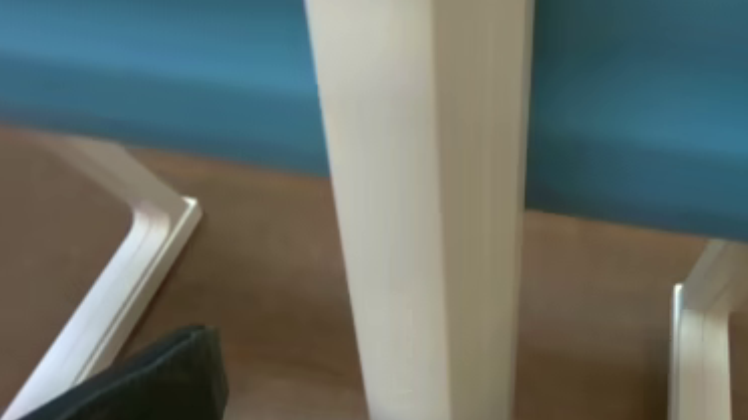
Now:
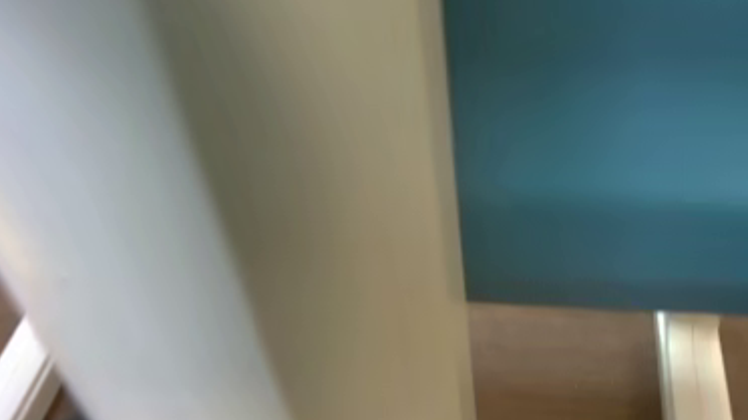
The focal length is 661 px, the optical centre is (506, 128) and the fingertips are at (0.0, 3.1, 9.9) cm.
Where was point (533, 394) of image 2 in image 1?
[557, 358]
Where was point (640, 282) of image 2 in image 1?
[645, 204]
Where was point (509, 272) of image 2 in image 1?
[558, 187]
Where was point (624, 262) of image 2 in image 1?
[634, 187]
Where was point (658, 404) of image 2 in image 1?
[666, 378]
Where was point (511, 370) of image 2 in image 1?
[540, 335]
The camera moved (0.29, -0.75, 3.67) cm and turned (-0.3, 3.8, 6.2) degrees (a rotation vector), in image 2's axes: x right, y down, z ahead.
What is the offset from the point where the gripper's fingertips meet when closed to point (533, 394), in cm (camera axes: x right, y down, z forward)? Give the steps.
Same point in image 1: (557, 358)
Lens distortion: small
Without the rotation = (557, 358) rotated by (0.3, -3.8, -6.2) degrees = (537, 349)
Disparity in y = 349 − 394 = -45 px
Pixels from centre = 349 − 128 = 221 px
Depth = (focal length × move down − pixels from centre × move ahead) / disparity = (661 × (-0.75) − 221 × 3.67) / (-45) = (-495.75 − 811.07) / (-45) = -1306.82 / (-45) = 29.0 cm
Right of the camera = (x − centre x) × depth / focal length = (533 − 506) × 29.0 / 661 = 1.2 cm
Down from the camera = (y − centre y) × depth / focal length = (394 − 128) × 29.0 / 661 = 11.7 cm
From the fingertips = (right, down, depth) − fingertips = (1.2, 11.7, 29.0) − (0.0, 3.1, 9.9) = (1.2, 8.6, 19.1) cm
Between the fingers? no
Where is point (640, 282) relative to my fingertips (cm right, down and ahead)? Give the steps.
Same point in image 1: (645, 204)
Lens distortion: small
Without the rotation = (645, 204) rotated by (0.3, -3.8, -6.2) degrees = (607, 187)
Disparity in y = 187 − 282 = -95 px
Pixels from centre = 187 − 128 = 59 px
Depth = (focal length × move down − pixels from centre × move ahead) / disparity = (661 × (-0.75) − 59 × 3.67) / (-95) = (-495.75 − 216.53) / (-95) = -712.28 / (-95) = 7.5 cm
Right of the camera = (x − centre x) × depth / focal length = (640 − 506) × 7.5 / 661 = 1.5 cm
Down from the camera = (y − centre y) × depth / focal length = (282 − 128) × 7.5 / 661 = 1.7 cm
From the fingertips = (right, down, depth) − fingertips = (1.5, 1.7, 7.5) − (0.0, 3.1, 9.9) = (1.5, -1.4, -2.4) cm
Between the fingers? no
